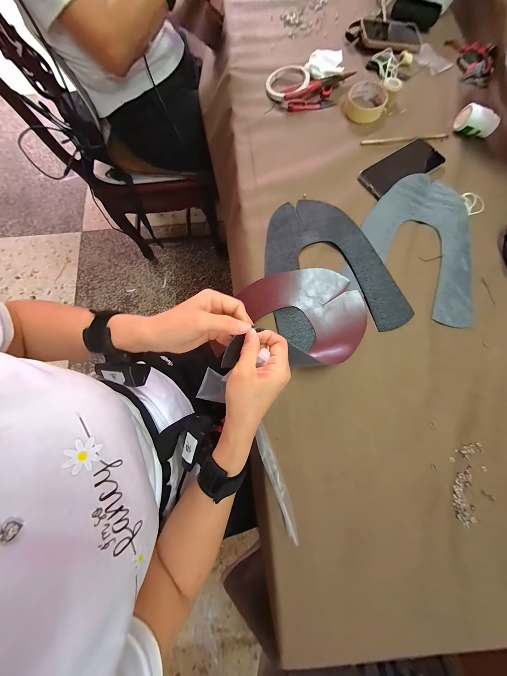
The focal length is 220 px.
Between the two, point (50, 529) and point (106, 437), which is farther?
point (106, 437)

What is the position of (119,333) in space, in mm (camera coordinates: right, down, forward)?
(-153, -6, 247)

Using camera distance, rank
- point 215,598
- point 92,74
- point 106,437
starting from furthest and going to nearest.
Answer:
point 215,598, point 92,74, point 106,437

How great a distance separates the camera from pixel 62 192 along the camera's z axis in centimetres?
122.8

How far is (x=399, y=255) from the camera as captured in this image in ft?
1.269

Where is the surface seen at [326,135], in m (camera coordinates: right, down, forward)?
(0.149, -0.412, 0.440)

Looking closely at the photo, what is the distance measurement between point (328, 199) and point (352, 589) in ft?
1.993

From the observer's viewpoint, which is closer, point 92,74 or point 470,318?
point 470,318

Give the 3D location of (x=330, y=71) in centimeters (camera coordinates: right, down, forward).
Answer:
(16.3, -56.5, 45.9)

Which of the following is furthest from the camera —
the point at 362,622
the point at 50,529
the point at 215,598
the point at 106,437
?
the point at 215,598

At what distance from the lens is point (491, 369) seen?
1.097 ft

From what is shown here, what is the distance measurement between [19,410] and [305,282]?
36.1cm

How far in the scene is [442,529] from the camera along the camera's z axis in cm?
27.6

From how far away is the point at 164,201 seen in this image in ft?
2.624

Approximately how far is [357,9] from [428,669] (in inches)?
63.56

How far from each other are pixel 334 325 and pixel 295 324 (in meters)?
0.064

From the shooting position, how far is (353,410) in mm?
373

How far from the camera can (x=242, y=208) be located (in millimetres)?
412

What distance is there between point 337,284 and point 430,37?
2.318 feet

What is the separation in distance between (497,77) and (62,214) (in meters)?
1.724

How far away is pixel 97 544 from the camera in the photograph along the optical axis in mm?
153

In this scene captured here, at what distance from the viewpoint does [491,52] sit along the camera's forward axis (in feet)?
1.557

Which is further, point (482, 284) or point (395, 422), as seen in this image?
point (482, 284)
